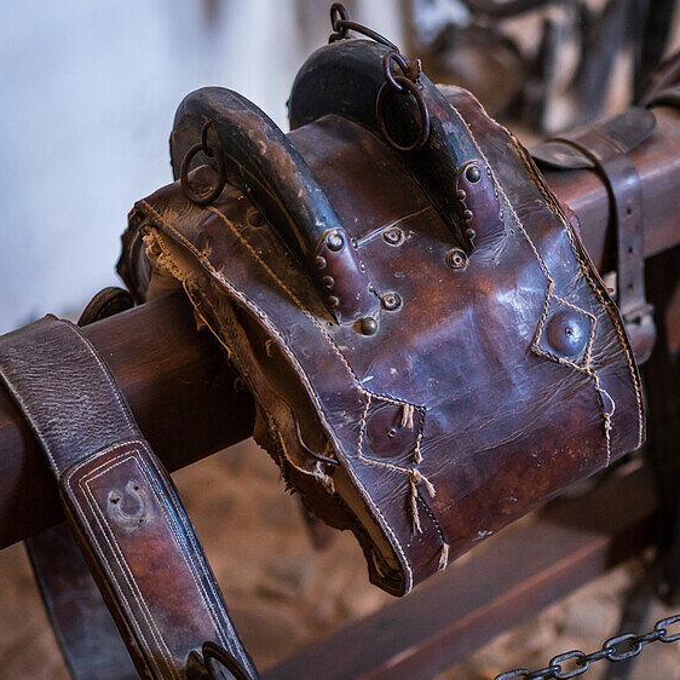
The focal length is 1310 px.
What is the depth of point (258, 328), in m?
0.771
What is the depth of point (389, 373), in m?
0.780
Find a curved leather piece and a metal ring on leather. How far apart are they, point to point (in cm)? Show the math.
Curved leather piece: pixel (434, 356), depth ≈ 79.4 cm
Metal ring on leather: pixel (217, 166), depth ≈ 79.2 cm
Difference across the image ≈ 17.5 cm
Depth difference = 79.4 - 79.2 = 0.2 cm
Total distance = sqrt(difference across the image^2 + depth difference^2) = sqrt(17.5^2 + 0.2^2) = 17.5 cm
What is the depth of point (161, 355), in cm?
80.2
